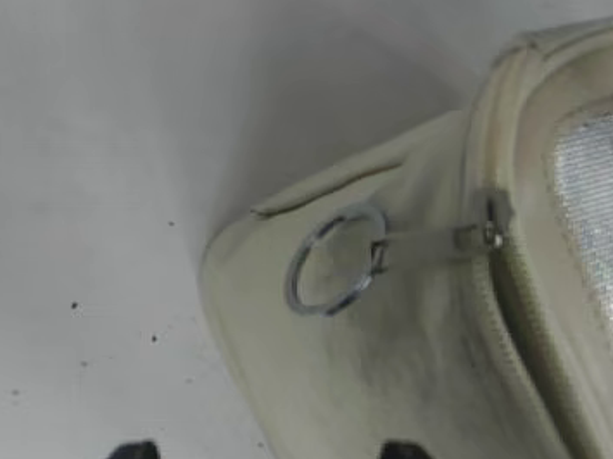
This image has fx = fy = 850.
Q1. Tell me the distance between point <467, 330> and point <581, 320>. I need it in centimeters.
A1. Roughly 2.7 centimetres in a straight line.

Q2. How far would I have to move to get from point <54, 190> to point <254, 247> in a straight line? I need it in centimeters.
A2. Estimated: 6.6 centimetres.

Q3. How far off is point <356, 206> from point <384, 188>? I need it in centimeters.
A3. It's about 0.9 centimetres.

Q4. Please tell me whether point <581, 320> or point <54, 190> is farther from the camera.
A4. Point <54, 190>, it's more distant.

